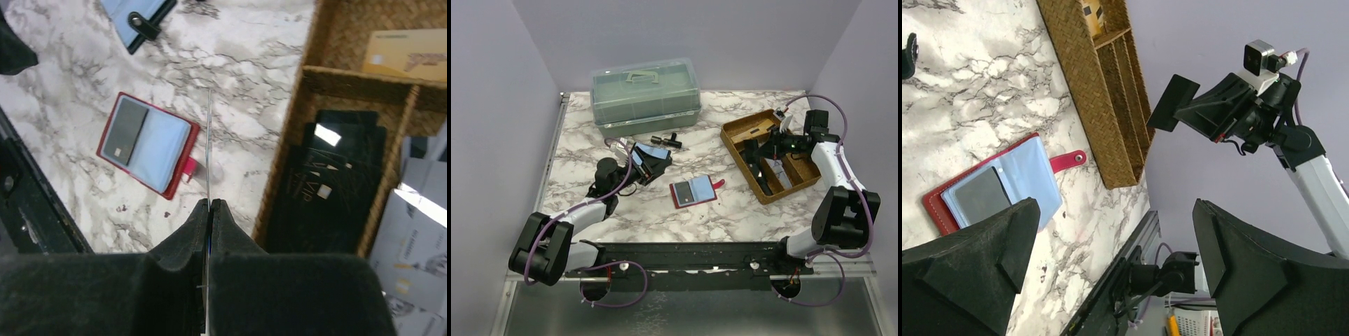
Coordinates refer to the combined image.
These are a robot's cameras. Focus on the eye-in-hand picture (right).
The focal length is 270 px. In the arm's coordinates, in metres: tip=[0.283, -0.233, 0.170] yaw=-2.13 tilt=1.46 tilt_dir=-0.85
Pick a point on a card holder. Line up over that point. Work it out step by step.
Card holder: at (1021, 182)
Spot straight below the gripper: (917, 224)
Error right in the picture ~ 0.086 m
Error up in the picture ~ 0.059 m
Picture right, in the arm's axes = (cos(yaw), sin(yaw)) = (cos(-2.13), sin(-2.13)) = (-0.531, -0.848)
Picture up, in the arm's axes = (-sin(yaw), cos(yaw)) = (0.848, -0.531)
Move = error right * picture right + error up * picture up = 0.086 * (-0.531, -0.848) + 0.059 * (0.848, -0.531) = (0.004, -0.104) m
New position = tip + move = (0.283, -0.233) + (0.004, -0.104) = (0.287, -0.337) m
Distance to move = sqrt(0.004**2 + (-0.104)**2) = 0.104 m
Already lined up (within 0.02 m)? 0.104 >= 0.02, so no
